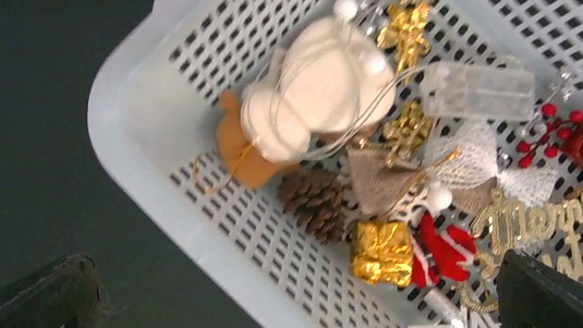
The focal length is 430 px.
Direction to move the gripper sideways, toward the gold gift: right.
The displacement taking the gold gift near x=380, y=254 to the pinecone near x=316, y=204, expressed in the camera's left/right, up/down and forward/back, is 3.7cm to the left, 2.8cm up and 0.4cm forward.
